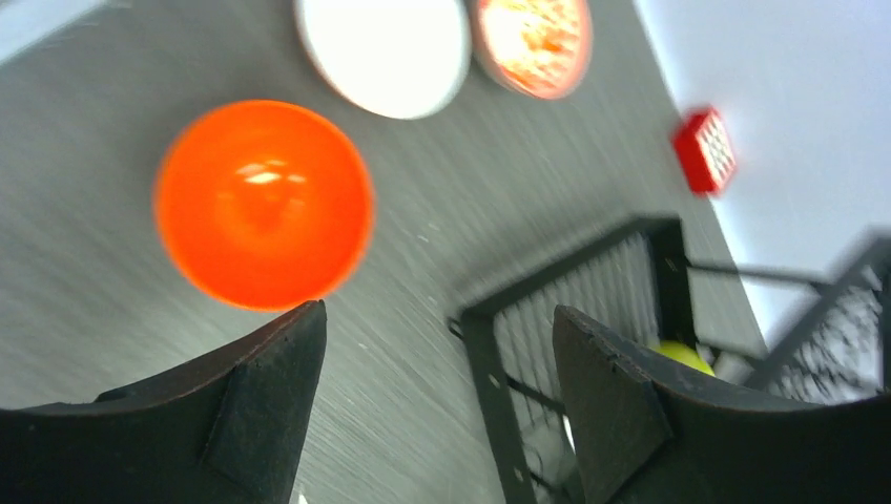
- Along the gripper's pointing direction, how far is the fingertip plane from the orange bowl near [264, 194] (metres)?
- 0.126m
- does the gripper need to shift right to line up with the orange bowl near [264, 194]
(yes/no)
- no
